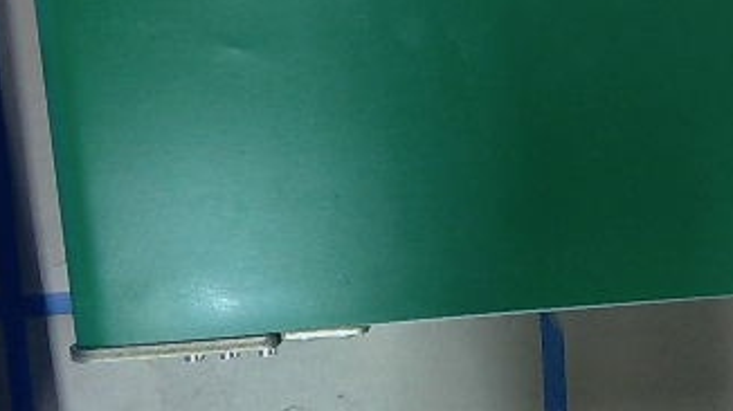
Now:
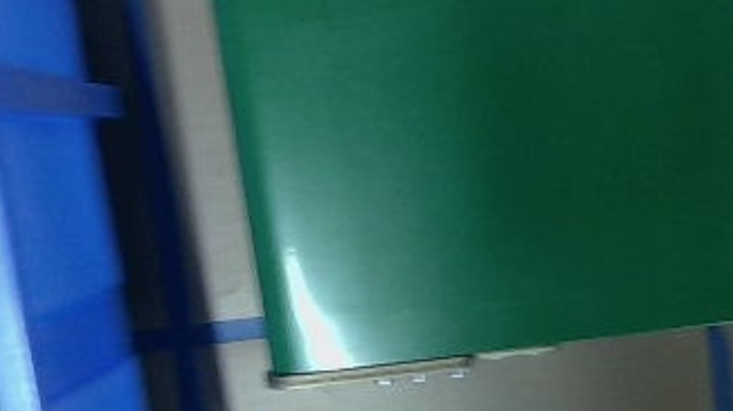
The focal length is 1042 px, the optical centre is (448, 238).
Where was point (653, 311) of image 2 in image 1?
[464, 301]
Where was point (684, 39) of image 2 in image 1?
[506, 30]
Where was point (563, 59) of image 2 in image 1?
[384, 44]
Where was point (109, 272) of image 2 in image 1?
out of view
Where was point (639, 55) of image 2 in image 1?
[461, 43]
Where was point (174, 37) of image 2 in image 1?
[15, 2]
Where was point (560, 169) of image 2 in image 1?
[378, 154]
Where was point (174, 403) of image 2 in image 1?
[3, 372]
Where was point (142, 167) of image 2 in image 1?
out of view
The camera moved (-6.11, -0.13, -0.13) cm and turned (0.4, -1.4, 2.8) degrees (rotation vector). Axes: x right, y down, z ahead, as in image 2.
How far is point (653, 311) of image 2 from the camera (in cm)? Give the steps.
Match in image 1: (464, 301)
Lens distortion: small
With the camera's turn undone = (464, 301) rotated by (-0.4, 1.4, -2.8) degrees = (493, 307)
Disparity in x = 493 - 653 = -160 px
Pixels from centre = 493 - 448 = 45 px
Depth = (focal length × move right - pixels from centre × move ahead) / disparity = (1042 × (-6.11) - 45 × (-0.13)) / (-160) = (-6366.62 - (-5.85)) / (-160) = -6360.77 / (-160) = 39.8 cm
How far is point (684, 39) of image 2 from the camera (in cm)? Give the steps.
Match in image 1: (506, 30)
Lens distortion: small
With the camera's turn undone = (506, 30) rotated by (-0.4, 1.4, -2.8) degrees = (521, 34)
Disparity in x = 521 - 684 = -163 px
Pixels from centre = 521 - 448 = 73 px
Depth = (focal length × move right - pixels from centre × move ahead) / disparity = (1042 × (-6.11) - 73 × (-0.13)) / (-163) = (-6366.62 - (-9.49)) / (-163) = -6357.13 / (-163) = 39.0 cm
